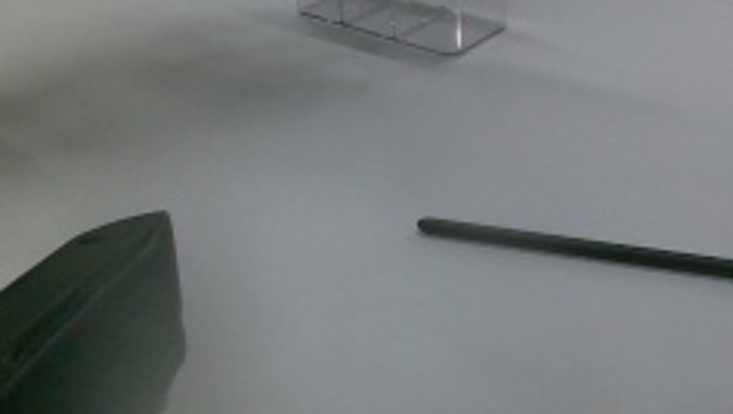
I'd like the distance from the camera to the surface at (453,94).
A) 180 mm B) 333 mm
B)
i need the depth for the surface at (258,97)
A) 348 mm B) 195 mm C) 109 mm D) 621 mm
A)
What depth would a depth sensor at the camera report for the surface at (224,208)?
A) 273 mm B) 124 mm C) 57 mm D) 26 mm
A)
